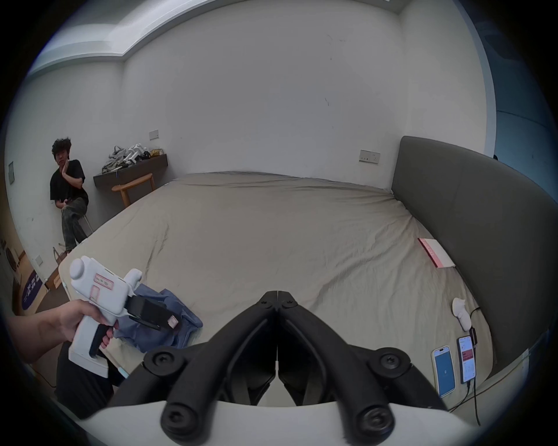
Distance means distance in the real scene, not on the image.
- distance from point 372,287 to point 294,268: 10.2 inches.
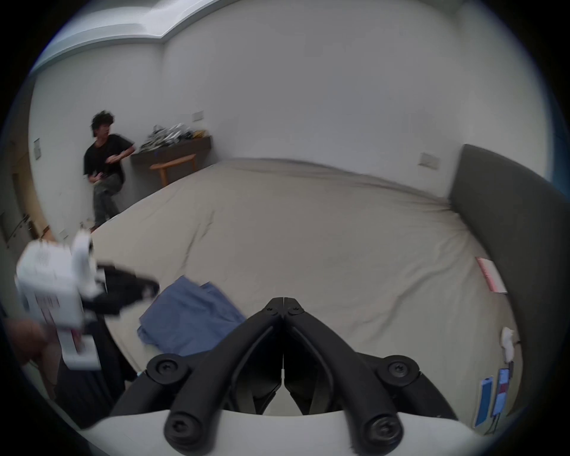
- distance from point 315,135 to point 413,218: 36.5 inches.
